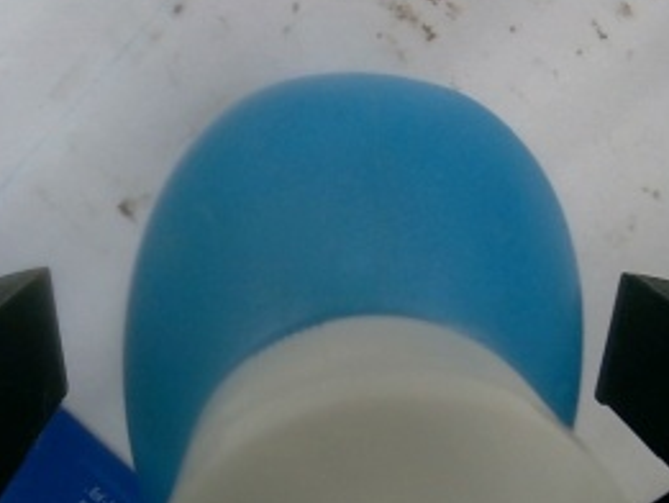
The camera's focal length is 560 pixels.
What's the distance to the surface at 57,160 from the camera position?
It's 20.5 cm away.
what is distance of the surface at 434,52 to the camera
I'd estimate 20.8 cm.
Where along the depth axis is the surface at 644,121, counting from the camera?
22.0 cm from the camera.
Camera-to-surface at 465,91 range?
About 21.2 cm.
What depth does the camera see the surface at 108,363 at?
The depth is 22.6 cm.
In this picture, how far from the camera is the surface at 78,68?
It's roughly 19.8 cm from the lens.
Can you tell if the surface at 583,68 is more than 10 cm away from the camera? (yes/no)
Yes
